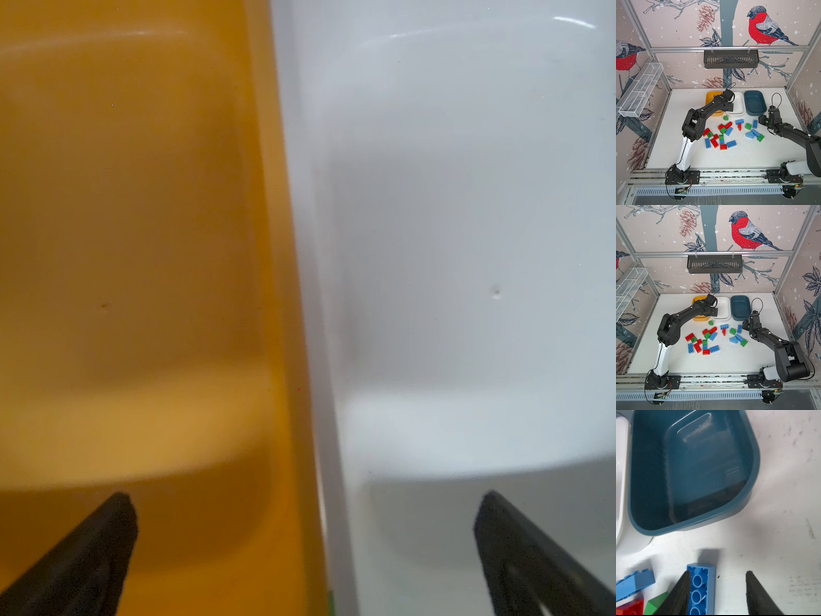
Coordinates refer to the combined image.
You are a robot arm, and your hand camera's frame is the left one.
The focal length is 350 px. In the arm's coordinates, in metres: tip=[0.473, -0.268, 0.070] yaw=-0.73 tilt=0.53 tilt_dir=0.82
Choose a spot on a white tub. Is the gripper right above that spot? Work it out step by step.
White tub: pixel (481, 217)
Going straight down, the gripper lands at: (298, 448)
Error right in the image ≈ 0.076 m
Error up in the image ≈ 0.089 m
Image right, in the arm's axes = (cos(yaw), sin(yaw)) = (cos(-0.73), sin(-0.73)) = (0.745, -0.667)
Image up, in the arm's axes = (-sin(yaw), cos(yaw)) = (0.667, 0.745)
Move = error right × image right + error up × image up = 0.076 × (0.745, -0.667) + 0.089 × (0.667, 0.745) = (0.116, 0.016) m
New position = tip + move = (0.473, -0.268) + (0.116, 0.016) = (0.589, -0.252) m
Length of the move = √(0.116² + 0.016²) = 0.117 m
Lined up (within 0.02 m)? 0.117 ≥ 0.02, so no
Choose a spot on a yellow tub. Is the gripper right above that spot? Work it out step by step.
Yellow tub: pixel (75, 217)
Going straight down, the gripper lands at: (298, 448)
Error right in the image ≈ -0.095 m
Error up in the image ≈ 0.091 m
Image right, in the arm's axes = (cos(yaw), sin(yaw)) = (cos(-0.73), sin(-0.73)) = (0.745, -0.667)
Image up, in the arm's axes = (-sin(yaw), cos(yaw)) = (0.667, 0.745)
Move = error right × image right + error up × image up = -0.095 × (0.745, -0.667) + 0.091 × (0.667, 0.745) = (-0.010, 0.131) m
New position = tip + move = (0.473, -0.268) + (-0.010, 0.131) = (0.463, -0.137) m
Length of the move = √((-0.010)² + 0.131²) = 0.131 m
Lined up (within 0.02 m)? 0.131 ≥ 0.02, so no
